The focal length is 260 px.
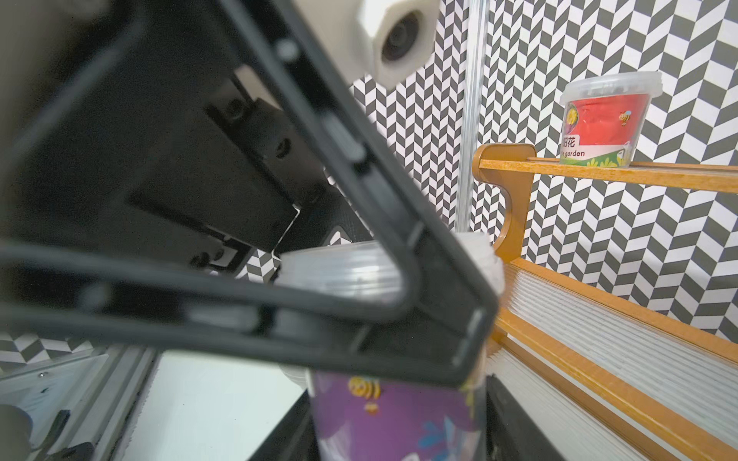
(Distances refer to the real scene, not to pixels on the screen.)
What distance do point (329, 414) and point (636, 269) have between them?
54.6 centimetres

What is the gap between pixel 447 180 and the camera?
706 mm

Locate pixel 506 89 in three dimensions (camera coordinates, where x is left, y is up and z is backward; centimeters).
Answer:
(-27.4, 30.0, -56.0)

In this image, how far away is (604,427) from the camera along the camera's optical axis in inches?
11.92

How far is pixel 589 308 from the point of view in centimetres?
26.6

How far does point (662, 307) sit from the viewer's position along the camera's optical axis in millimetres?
392

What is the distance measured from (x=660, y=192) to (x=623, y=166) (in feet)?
0.863

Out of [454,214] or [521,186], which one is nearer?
[521,186]

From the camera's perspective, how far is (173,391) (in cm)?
36.6

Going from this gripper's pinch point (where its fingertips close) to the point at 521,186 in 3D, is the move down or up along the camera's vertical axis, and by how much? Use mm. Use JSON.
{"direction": "up", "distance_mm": 114}

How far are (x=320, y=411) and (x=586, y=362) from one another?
0.718 ft

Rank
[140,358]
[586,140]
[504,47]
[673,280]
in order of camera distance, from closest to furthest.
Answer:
[586,140], [673,280], [140,358], [504,47]

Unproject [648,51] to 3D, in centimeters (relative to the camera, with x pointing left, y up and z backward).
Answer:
(-37.5, 24.5, -36.1)

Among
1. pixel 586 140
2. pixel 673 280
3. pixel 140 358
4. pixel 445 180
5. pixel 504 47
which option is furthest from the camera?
pixel 445 180

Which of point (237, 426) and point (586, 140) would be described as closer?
point (586, 140)

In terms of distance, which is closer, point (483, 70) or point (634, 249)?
point (634, 249)

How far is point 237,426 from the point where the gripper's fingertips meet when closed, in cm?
33.8

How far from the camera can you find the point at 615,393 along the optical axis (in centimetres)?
16.9

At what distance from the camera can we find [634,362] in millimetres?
203

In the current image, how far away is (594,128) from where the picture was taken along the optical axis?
21.0 centimetres

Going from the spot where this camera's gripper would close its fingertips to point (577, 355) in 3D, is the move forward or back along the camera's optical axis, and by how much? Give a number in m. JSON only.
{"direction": "forward", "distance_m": 0.108}

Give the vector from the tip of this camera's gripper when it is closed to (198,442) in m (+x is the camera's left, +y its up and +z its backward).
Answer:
(0.221, -0.175, -0.210)

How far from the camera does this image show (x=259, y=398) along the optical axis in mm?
355

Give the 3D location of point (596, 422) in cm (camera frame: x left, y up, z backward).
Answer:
(-25.8, -20.7, -30.9)

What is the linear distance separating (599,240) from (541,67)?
0.319 metres

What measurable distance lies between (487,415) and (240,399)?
0.390 metres

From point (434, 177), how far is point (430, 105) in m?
0.162
